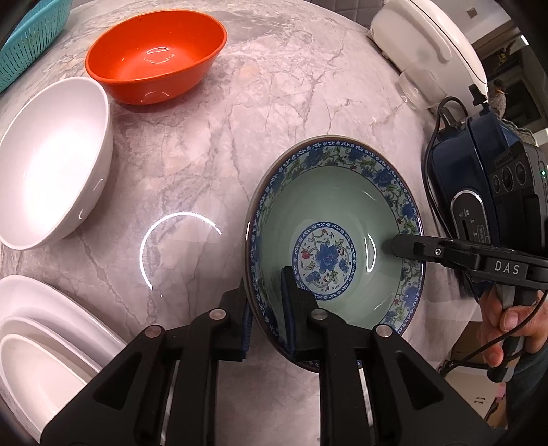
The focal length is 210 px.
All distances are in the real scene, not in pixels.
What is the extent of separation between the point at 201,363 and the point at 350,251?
0.454 feet

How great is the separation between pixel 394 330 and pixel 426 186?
0.26 metres

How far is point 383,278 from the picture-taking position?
15.2 centimetres

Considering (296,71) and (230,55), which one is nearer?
(230,55)

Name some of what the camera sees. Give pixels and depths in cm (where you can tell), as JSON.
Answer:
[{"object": "marble counter", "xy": [212, 144], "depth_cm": 14.6}, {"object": "stacked white dishes", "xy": [45, 326]}, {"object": "patterned bowl", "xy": [334, 240], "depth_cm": 15.6}]

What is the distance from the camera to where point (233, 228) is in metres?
0.14

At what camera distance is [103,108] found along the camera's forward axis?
75 mm

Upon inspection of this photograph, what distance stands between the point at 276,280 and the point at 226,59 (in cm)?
20.6

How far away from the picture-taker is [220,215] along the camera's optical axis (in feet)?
0.46

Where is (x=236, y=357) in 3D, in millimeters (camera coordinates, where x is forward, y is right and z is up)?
(67, -12, -51)

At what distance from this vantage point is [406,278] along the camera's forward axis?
0.465 feet

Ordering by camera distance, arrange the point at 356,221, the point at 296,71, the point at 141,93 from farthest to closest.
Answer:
1. the point at 296,71
2. the point at 356,221
3. the point at 141,93

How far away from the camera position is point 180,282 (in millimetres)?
123

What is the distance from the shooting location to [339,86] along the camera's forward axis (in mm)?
213

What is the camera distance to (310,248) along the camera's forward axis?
0.15 meters

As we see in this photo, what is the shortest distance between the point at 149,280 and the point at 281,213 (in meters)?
0.10

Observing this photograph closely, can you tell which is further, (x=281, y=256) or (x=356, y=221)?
(x=356, y=221)

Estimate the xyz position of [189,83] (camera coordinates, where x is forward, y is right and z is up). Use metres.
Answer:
(0.120, -0.055, 0.097)
